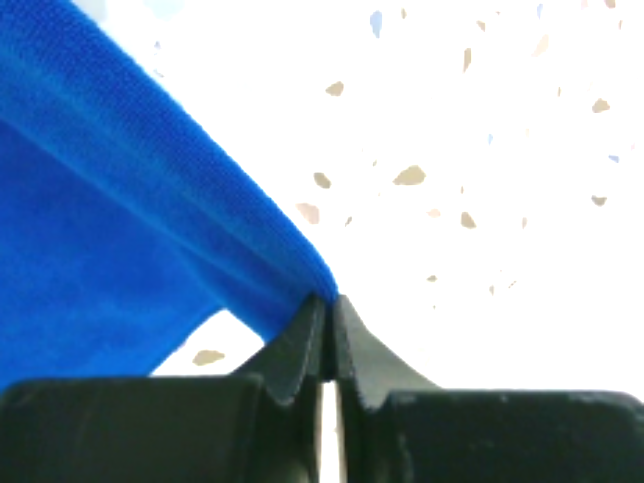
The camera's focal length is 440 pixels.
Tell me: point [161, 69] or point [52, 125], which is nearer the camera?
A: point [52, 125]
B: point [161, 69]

A

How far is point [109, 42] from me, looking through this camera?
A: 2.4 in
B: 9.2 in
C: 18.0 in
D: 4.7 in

D

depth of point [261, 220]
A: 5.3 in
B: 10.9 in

A

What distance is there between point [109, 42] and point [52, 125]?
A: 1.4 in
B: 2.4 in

A

